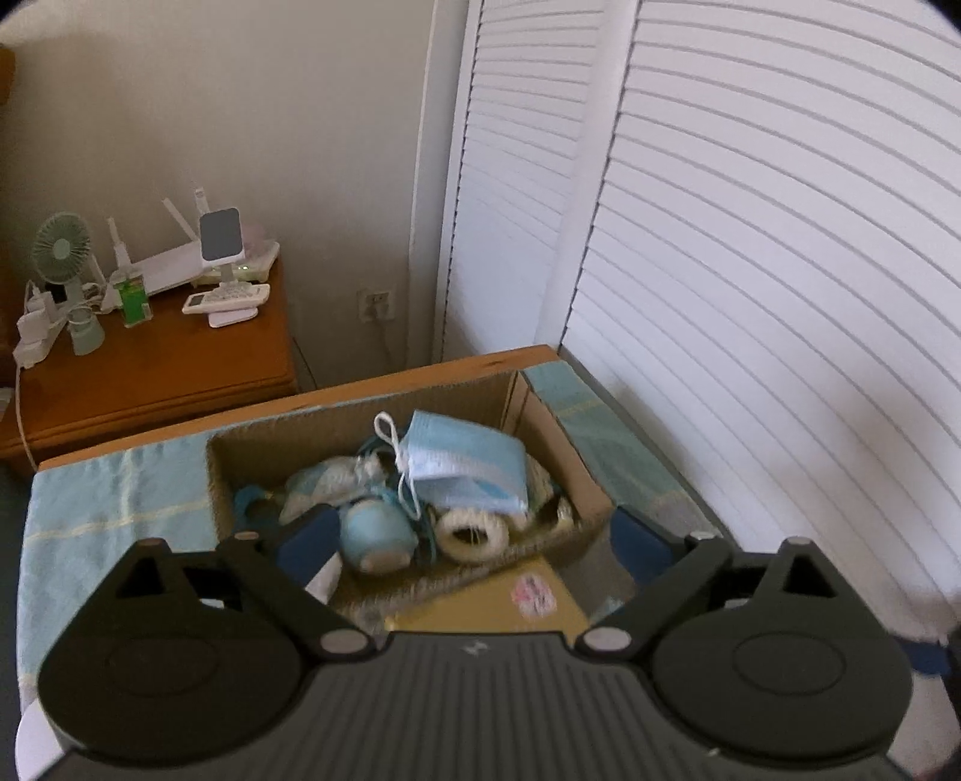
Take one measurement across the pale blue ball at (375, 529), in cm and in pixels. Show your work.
Real size ≈ 4.9 cm
Opposite edges: (365, 497), (389, 574)
Size in the image = √((389 - 365)² + (574 - 497)²) = 81 px
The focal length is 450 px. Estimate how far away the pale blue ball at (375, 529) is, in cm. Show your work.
Distance = focal length · real size / size in the image = 450 · 4.9 / 81 = 27.2 cm
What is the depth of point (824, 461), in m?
0.243
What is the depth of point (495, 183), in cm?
64.3
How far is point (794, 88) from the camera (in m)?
0.184
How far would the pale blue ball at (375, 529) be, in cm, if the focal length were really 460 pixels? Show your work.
Distance = focal length · real size / size in the image = 460 · 4.9 / 81 = 27.8 cm
